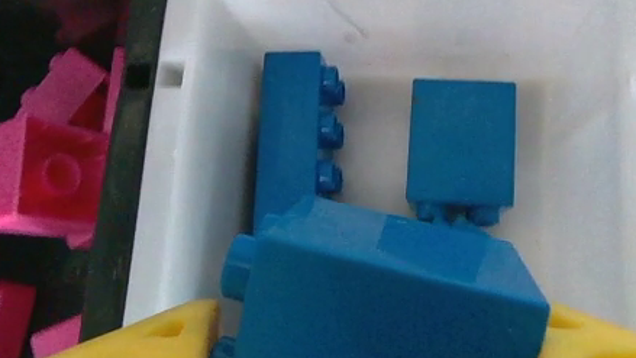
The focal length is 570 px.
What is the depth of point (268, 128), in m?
0.181
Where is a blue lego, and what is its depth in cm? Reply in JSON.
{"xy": [390, 338], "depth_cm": 7.0}
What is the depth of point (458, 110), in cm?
17.4
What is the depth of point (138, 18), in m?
0.149
